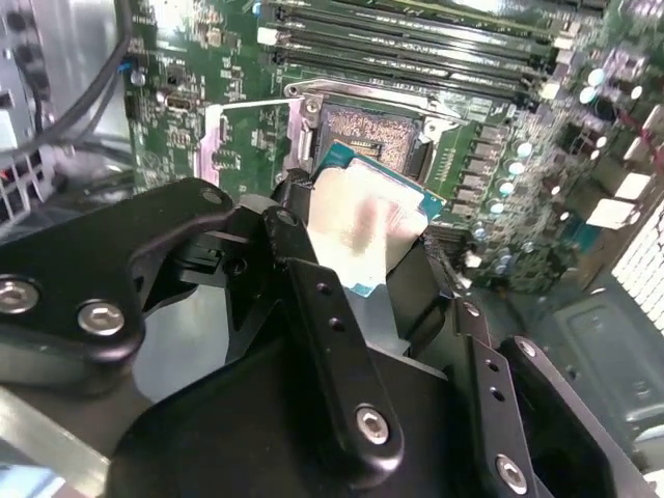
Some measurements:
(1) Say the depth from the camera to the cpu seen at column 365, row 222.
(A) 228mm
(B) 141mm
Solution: (B) 141mm
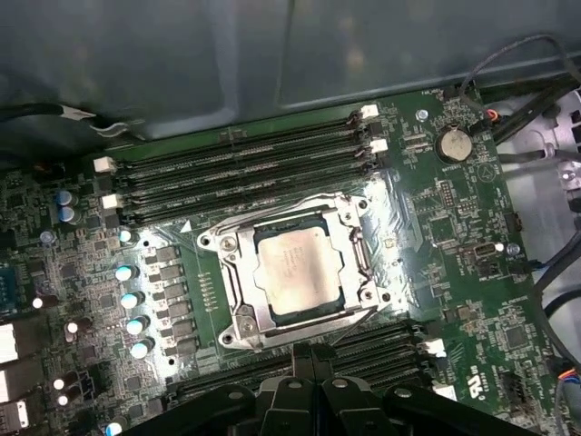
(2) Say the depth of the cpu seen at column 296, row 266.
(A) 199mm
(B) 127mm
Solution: (A) 199mm
